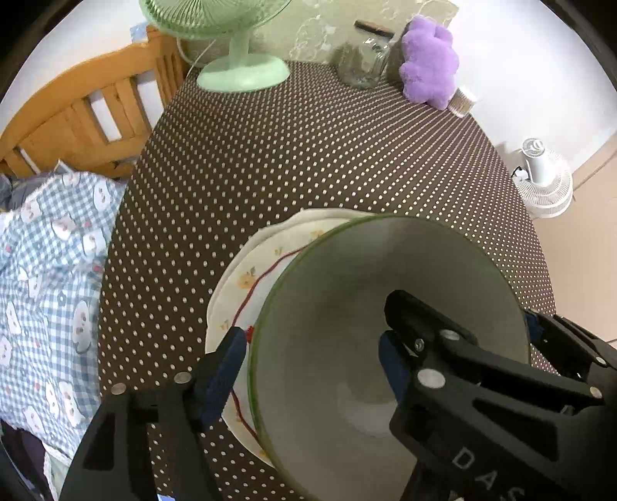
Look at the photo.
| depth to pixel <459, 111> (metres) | 0.387 |
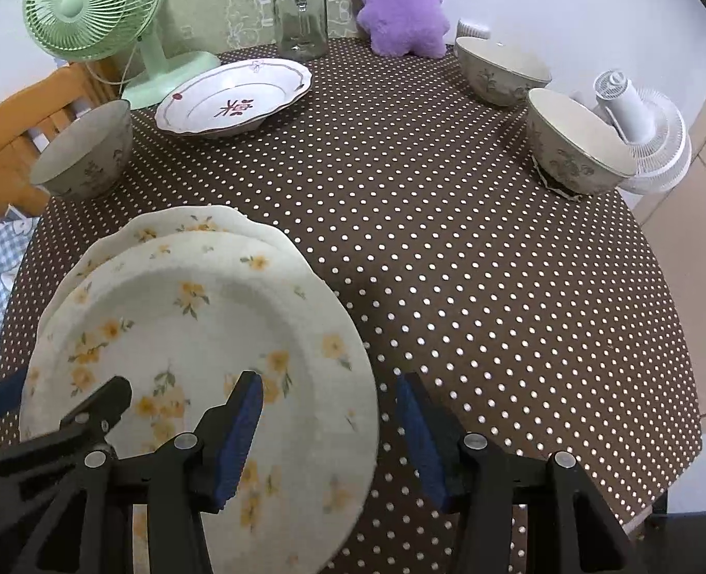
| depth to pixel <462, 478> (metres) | 0.065 |
